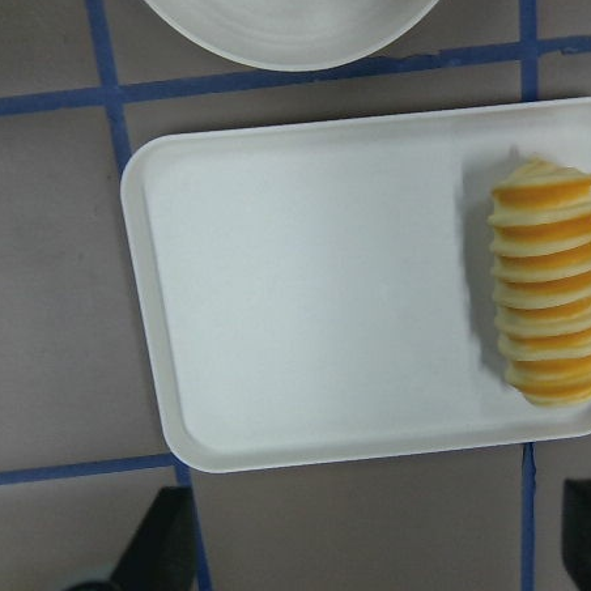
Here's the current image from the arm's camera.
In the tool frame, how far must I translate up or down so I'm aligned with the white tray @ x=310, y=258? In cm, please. Move 4.5 centimetres up.
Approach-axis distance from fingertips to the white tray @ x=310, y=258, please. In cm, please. Still 22.5 centimetres.
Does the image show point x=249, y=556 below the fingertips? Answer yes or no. Yes.
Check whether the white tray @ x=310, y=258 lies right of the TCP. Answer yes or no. No
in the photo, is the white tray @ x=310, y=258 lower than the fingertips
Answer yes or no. No.
